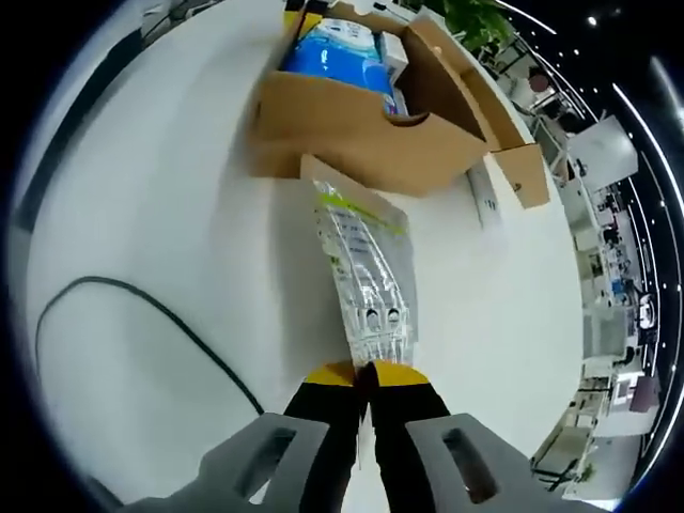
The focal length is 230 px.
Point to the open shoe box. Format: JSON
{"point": [353, 134]}
